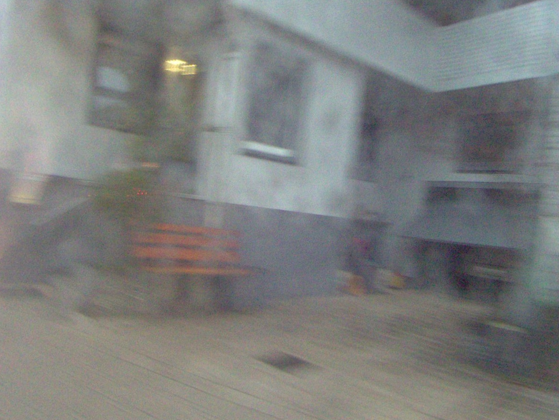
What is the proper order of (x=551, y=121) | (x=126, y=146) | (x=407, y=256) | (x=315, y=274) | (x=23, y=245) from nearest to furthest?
(x=551, y=121) → (x=23, y=245) → (x=126, y=146) → (x=315, y=274) → (x=407, y=256)

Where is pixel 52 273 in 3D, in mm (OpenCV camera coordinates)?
(-3121, 840, 6490)

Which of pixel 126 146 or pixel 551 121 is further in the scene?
pixel 126 146

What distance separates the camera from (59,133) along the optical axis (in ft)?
21.5

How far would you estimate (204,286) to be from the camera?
20.0 feet

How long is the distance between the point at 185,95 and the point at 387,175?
5848 mm

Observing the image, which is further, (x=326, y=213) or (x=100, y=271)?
(x=326, y=213)

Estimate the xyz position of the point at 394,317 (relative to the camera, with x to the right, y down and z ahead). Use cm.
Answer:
(170, 152, 686)

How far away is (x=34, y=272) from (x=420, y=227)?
6.76 m

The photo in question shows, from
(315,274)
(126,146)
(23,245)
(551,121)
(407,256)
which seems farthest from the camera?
(407,256)

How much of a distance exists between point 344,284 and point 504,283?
371cm

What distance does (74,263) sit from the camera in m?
6.58

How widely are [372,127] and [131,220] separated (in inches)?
274

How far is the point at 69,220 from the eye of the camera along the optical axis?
21.6 feet

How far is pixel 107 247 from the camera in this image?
18.0 feet

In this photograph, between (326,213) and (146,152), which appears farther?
(326,213)

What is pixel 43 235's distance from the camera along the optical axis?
638 centimetres

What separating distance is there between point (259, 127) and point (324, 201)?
167cm

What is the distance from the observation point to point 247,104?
6.56 meters

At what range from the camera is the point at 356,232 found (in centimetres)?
1021

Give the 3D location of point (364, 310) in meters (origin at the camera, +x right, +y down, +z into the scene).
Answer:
(1.29, 1.46, 7.06)

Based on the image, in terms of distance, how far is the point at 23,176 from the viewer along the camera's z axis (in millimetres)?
6170

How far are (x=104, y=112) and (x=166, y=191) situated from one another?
217 cm
